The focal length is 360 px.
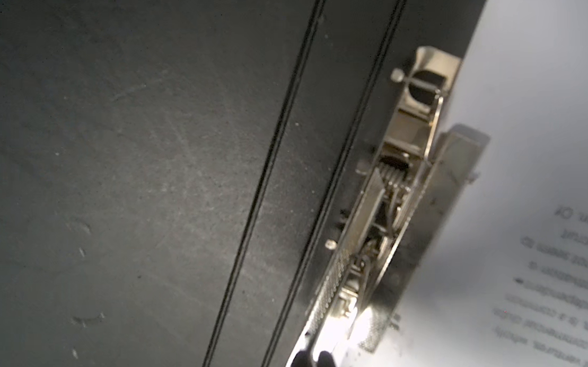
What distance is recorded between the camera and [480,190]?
9.5cm

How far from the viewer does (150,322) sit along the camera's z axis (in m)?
0.133

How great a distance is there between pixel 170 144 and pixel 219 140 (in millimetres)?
16

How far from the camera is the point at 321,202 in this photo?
10.8 cm

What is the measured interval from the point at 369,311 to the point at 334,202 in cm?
3.4

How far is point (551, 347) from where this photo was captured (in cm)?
10.5

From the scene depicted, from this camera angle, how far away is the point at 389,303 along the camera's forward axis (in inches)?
4.28

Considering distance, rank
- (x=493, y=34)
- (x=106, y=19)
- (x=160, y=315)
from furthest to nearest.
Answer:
1. (x=160, y=315)
2. (x=106, y=19)
3. (x=493, y=34)

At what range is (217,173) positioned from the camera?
0.367ft

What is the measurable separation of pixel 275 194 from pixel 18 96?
0.086 meters

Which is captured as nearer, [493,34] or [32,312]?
[493,34]

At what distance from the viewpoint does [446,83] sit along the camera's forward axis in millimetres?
91

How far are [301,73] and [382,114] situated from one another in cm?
2.5

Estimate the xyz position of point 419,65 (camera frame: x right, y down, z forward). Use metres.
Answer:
(0.033, -0.029, 0.092)

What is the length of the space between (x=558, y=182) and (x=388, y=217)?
0.150ft

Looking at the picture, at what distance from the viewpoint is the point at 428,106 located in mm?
92

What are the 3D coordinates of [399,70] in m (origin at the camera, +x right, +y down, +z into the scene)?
(0.028, -0.029, 0.093)

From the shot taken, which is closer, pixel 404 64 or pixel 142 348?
pixel 404 64

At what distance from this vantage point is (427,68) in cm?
9.1

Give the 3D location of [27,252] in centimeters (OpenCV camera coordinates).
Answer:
(-9.4, 2.3, 13.4)

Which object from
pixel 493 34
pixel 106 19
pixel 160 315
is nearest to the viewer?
pixel 493 34

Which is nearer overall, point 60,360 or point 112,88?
point 112,88
